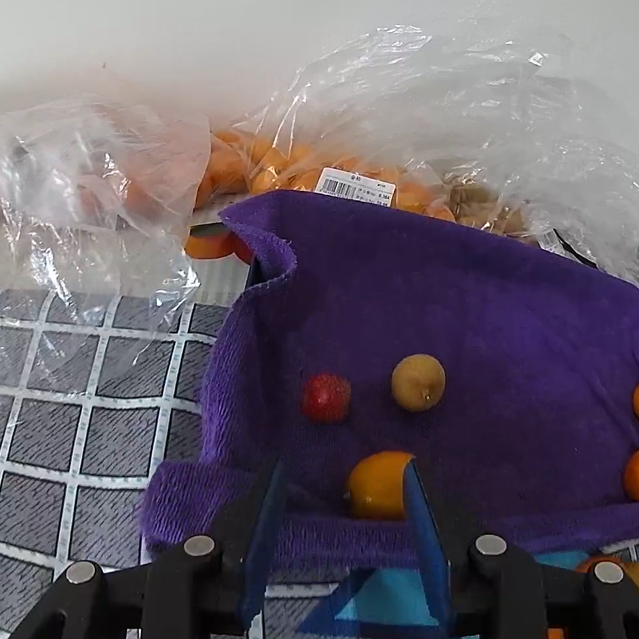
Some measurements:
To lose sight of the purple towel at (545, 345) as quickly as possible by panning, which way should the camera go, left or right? left
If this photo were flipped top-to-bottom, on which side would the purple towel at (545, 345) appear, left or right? right
